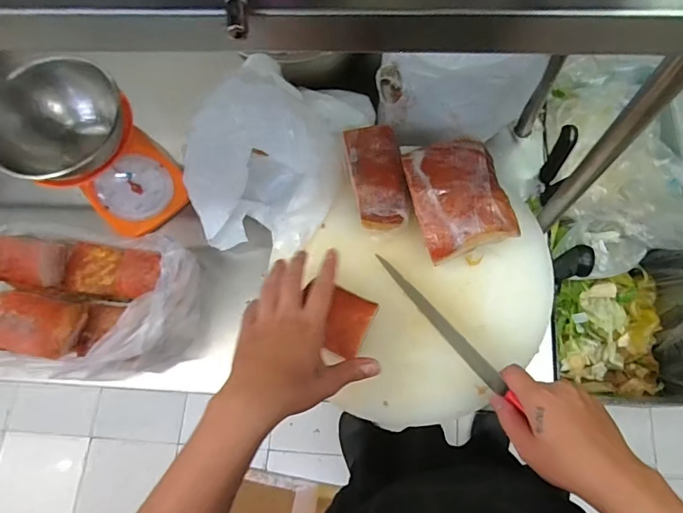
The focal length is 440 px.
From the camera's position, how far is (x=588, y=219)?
0.801 metres

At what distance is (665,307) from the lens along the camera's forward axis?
33.77 inches

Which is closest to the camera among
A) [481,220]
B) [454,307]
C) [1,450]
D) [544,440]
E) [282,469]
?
[544,440]

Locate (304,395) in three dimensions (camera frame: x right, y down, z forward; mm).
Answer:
(-33, 130, 414)

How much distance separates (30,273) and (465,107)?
2.110ft

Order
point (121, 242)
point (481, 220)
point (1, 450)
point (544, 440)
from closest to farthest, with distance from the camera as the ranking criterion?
point (544, 440) < point (481, 220) < point (121, 242) < point (1, 450)

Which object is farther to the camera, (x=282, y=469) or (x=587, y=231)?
(x=282, y=469)

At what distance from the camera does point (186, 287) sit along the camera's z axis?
66.3 centimetres

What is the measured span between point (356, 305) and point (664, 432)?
142.9 cm

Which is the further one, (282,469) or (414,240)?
(282,469)

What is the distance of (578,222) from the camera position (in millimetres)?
806

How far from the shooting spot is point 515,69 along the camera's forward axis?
524 millimetres

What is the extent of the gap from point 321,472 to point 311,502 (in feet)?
0.291

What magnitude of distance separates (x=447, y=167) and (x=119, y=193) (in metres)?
0.505

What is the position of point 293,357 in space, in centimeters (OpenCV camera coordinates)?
(-4.4, 9.5, 41.8)

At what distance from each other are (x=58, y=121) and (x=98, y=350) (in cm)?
30.8

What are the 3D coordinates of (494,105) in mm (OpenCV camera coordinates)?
(207, -203, 571)

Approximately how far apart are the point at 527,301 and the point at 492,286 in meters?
0.046

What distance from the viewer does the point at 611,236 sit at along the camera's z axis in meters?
0.814

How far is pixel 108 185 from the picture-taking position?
2.318ft

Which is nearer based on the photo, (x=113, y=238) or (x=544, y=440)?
(x=544, y=440)

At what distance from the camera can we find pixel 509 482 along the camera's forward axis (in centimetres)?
38.2

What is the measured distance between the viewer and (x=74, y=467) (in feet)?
4.838
